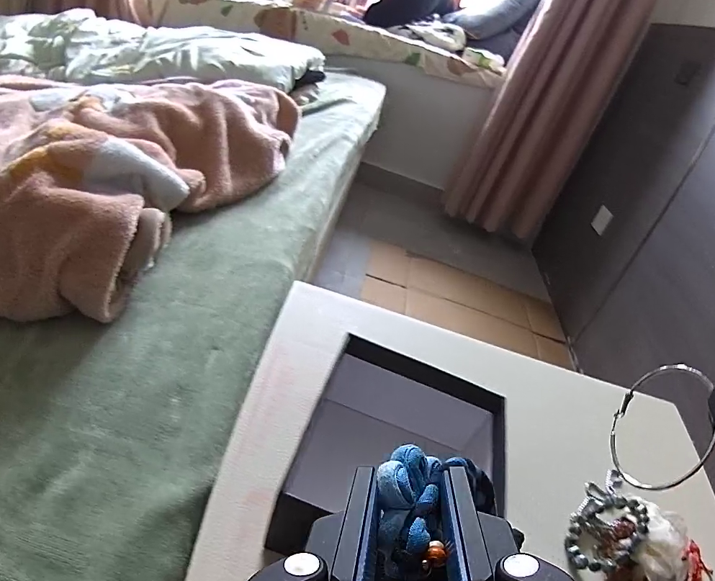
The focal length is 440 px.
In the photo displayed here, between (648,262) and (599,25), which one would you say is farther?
(599,25)

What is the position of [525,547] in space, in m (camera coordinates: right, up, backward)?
(0.102, -0.157, -0.225)

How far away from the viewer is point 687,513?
0.892 feet

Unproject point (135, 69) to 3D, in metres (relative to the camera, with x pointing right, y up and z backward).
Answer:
(-0.428, 0.437, -0.698)

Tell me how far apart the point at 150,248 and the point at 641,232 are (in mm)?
1247

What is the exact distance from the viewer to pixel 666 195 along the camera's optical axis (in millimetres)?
1004

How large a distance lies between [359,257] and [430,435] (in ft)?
3.61

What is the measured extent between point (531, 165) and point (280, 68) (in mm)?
1123

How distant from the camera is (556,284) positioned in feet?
4.96

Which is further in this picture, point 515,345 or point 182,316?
point 515,345

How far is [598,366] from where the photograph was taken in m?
1.09

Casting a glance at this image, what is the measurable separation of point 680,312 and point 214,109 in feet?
3.31

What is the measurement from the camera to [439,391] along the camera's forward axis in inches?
10.05

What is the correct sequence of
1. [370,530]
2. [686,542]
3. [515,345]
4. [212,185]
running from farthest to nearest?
[515,345], [212,185], [686,542], [370,530]

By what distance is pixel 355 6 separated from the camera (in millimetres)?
2003

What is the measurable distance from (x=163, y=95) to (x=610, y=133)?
5.132 ft

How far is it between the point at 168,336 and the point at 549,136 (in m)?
1.61

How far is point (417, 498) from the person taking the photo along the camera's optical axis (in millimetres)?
109

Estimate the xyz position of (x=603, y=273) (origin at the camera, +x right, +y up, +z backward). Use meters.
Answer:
(0.758, 0.077, -1.234)

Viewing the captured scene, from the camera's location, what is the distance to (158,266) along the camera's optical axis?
344mm

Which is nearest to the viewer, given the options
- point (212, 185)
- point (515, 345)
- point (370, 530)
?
point (370, 530)

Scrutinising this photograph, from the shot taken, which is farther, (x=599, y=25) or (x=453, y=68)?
(x=453, y=68)

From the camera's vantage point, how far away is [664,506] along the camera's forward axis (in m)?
0.28
